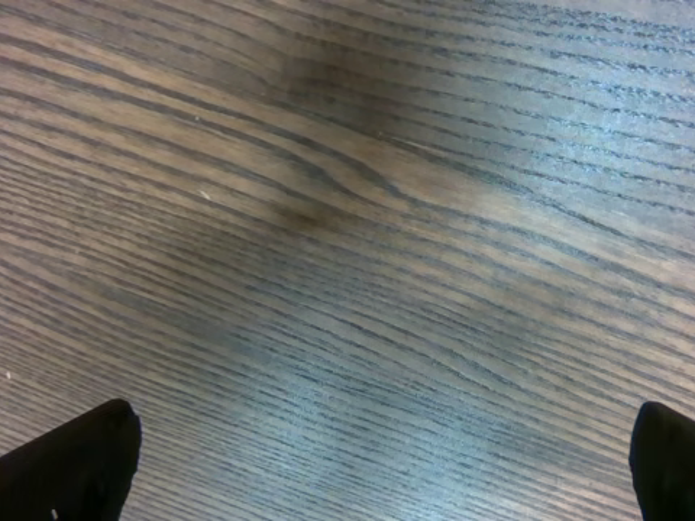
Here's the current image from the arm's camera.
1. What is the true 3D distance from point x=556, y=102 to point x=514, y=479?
11.9 cm
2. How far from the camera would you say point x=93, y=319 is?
16.4 cm
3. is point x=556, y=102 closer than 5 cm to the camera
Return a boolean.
false
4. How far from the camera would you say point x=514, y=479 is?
15.0 cm
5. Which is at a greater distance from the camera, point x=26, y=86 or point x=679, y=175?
point x=26, y=86
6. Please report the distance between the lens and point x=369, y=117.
13.3 cm
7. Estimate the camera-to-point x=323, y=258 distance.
14.5 cm
